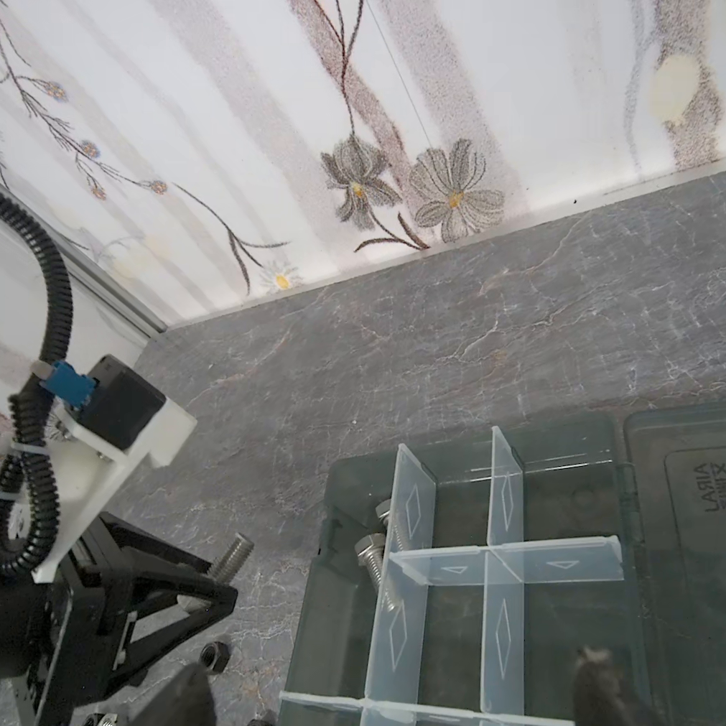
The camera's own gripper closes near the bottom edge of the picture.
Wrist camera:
The gripper's remaining advance to be level with the black nut seen at [217, 650] is 20.3 cm.
The sideways correction needed to align the end effector with the black nut seen at [217, 650] is 13.3 cm to the left.
